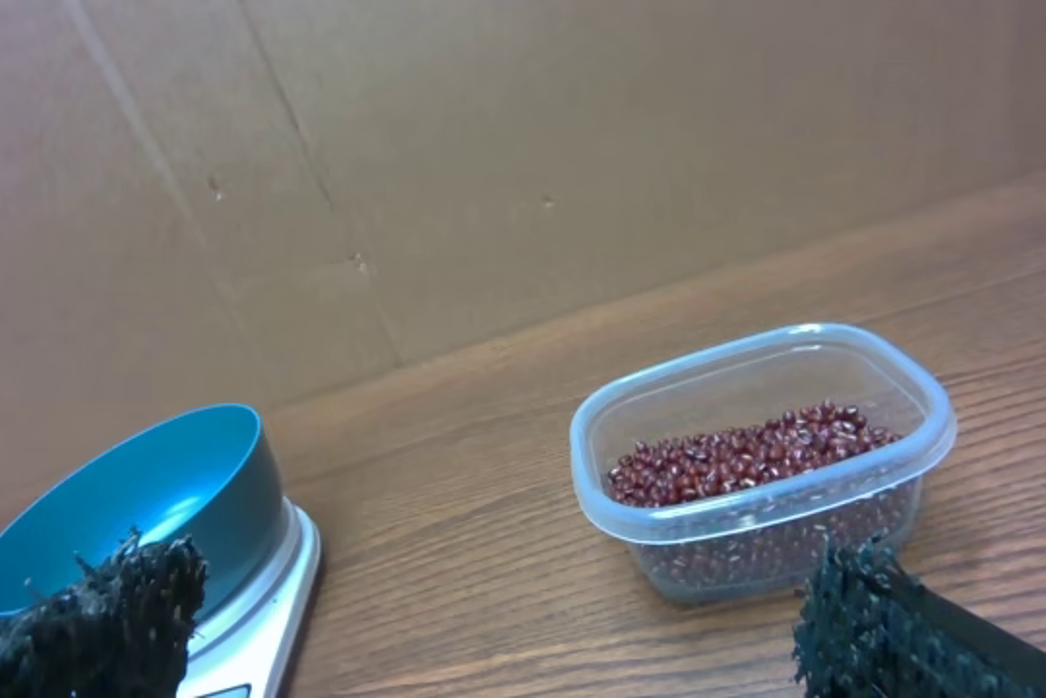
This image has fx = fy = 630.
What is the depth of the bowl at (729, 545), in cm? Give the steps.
Real span: about 15.0 cm
Edges: (589, 517), (950, 404)
Span in pixels = sqrt((950 - 589)^2 + (517 - 404)^2) = 378 px
Distance from the camera = focal length * real span / span in pixels = 630 * 15.0 / 378 = 25.0 cm
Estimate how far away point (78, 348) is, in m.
0.66
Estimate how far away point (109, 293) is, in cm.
63.0
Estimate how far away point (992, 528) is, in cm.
27.9
